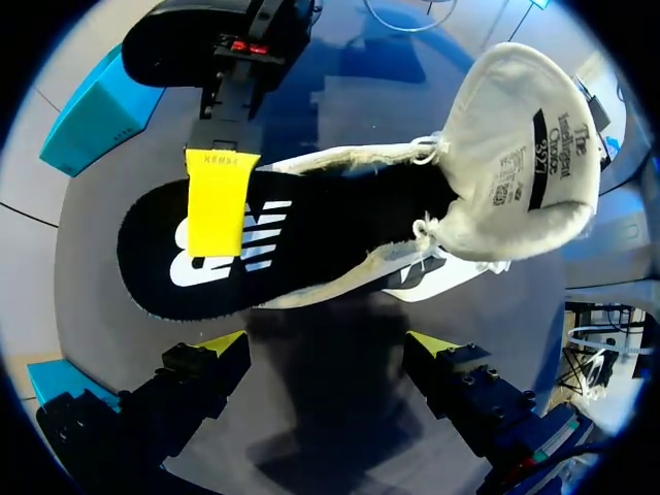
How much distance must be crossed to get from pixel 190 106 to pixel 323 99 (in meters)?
0.19

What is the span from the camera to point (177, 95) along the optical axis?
22.0 centimetres

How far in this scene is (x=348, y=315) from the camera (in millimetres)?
175

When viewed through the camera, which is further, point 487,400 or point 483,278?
point 483,278

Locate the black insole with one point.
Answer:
(278, 249)

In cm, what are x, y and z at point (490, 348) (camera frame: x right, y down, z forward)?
(17.5, 10.3, 16.9)

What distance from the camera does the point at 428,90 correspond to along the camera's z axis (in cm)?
22.2

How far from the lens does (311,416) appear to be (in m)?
0.16

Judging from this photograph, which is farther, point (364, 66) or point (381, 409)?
point (364, 66)

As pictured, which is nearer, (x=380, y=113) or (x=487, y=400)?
(x=487, y=400)

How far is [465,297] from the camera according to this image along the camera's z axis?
17.8 centimetres

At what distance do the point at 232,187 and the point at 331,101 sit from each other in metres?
0.22

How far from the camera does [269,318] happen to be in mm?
174

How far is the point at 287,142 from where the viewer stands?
0.658 ft

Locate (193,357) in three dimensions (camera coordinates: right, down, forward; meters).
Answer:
(-0.051, 0.040, 0.065)

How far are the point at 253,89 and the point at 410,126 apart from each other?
8.11 inches

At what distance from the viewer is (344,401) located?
0.533 feet

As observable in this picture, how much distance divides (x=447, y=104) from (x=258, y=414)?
1.421 ft
